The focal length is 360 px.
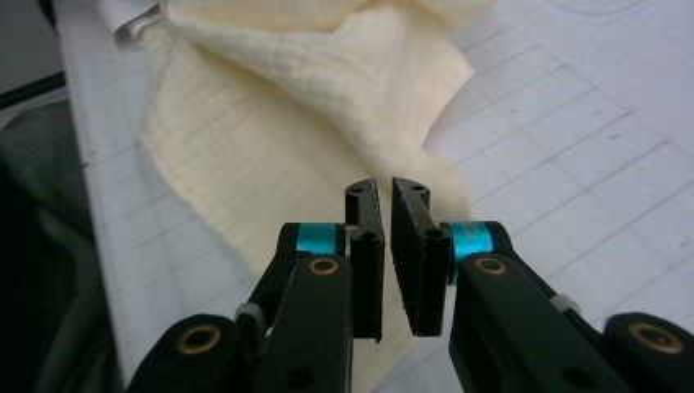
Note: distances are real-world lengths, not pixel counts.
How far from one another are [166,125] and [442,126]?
14.3 cm

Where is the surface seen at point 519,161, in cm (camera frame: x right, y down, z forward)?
(7.8, -1.6, 15.9)

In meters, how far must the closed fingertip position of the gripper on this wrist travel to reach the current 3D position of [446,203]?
0.042

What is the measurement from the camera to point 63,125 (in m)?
0.297

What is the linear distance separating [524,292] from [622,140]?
14.3 cm

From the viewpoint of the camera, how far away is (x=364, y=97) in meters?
0.162

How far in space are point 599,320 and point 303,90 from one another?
0.150m

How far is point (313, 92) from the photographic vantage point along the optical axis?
0.165 meters

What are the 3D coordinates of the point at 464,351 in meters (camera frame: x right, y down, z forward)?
(0.023, 0.030, 0.070)

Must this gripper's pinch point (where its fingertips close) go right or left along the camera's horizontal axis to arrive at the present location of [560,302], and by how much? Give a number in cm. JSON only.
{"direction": "right", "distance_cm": 3.0}

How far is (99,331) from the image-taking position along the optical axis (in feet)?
0.774

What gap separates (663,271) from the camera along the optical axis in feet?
0.429

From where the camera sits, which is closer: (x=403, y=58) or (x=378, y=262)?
(x=378, y=262)

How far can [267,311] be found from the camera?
0.071 metres

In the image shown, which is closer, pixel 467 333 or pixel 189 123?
pixel 467 333

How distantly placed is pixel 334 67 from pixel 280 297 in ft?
0.415

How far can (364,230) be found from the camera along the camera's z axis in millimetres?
81

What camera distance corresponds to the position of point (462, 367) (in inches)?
2.77

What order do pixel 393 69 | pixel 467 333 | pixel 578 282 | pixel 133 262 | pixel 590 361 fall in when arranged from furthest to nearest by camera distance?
1. pixel 393 69
2. pixel 133 262
3. pixel 578 282
4. pixel 467 333
5. pixel 590 361

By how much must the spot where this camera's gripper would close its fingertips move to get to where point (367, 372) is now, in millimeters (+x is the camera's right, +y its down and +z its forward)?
(-1, 52, 10)

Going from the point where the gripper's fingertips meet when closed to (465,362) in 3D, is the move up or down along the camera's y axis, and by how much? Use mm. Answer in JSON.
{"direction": "down", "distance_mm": 24}

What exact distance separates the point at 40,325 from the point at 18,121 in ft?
0.606

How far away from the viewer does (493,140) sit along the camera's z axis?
0.166 m

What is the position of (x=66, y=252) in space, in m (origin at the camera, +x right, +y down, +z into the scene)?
(-0.208, 0.041, 0.262)

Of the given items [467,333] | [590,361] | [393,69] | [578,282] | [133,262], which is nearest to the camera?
[590,361]

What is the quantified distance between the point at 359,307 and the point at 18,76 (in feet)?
4.879

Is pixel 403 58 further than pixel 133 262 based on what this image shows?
Yes
